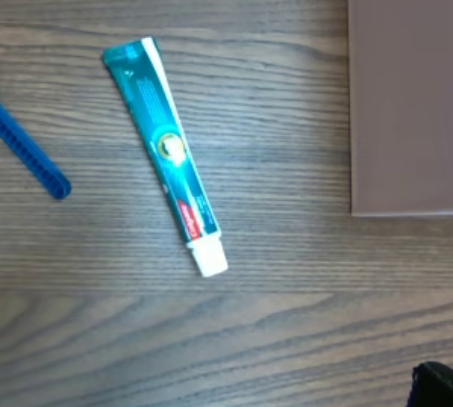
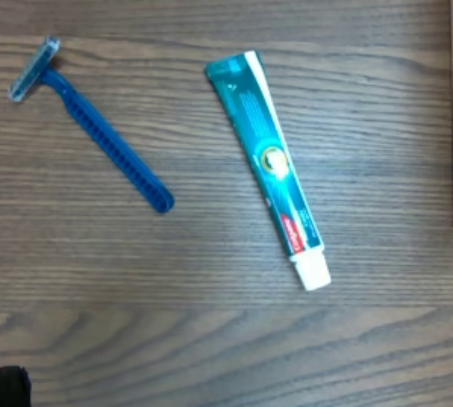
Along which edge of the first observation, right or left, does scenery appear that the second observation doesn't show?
Right.
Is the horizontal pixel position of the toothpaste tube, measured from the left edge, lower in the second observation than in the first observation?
No.
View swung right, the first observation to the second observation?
No.
